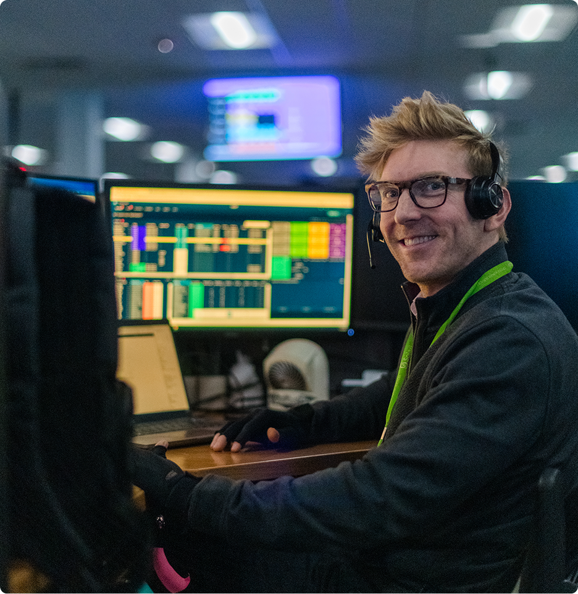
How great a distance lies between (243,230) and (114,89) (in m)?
5.06

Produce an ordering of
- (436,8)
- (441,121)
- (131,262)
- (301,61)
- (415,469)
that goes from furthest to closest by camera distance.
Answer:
(301,61) → (436,8) → (131,262) → (441,121) → (415,469)

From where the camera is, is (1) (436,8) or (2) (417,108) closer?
(2) (417,108)

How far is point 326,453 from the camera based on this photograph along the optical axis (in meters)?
1.14

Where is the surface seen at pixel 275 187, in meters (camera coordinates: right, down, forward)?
(-0.04, -0.32, 1.66)

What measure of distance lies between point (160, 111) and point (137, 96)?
22.9 inches

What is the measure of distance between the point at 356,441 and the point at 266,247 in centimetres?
65

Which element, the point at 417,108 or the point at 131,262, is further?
the point at 131,262

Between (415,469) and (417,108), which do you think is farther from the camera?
(417,108)

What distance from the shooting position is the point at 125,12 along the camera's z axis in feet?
13.5

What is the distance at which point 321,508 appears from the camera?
0.81 meters

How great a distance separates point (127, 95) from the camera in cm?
620

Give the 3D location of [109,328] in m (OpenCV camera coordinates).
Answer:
(-0.19, 0.03, 0.61)

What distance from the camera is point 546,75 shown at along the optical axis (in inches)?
202

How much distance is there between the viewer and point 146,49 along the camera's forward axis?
493cm

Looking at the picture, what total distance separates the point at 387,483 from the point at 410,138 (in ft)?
2.12

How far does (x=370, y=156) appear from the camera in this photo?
3.97 ft

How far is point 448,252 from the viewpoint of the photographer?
1040mm

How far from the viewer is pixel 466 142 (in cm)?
105

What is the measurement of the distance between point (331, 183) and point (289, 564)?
114cm

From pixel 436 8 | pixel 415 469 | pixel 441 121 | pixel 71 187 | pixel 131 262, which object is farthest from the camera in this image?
pixel 436 8

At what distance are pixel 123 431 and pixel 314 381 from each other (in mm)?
1055

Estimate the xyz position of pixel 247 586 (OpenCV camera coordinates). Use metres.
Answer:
(-0.08, 0.54, 1.05)
